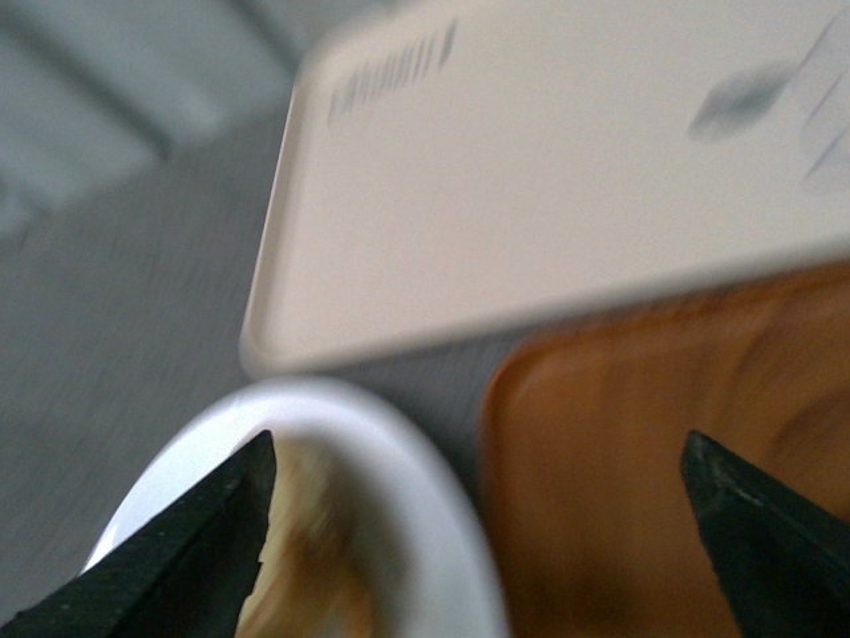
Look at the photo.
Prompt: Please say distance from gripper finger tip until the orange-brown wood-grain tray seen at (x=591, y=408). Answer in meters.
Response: Something like 0.104 m.

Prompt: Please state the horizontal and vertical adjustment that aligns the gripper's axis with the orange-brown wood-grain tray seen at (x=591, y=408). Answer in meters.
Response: The gripper should go 0.051 m to the right and 0.052 m down.

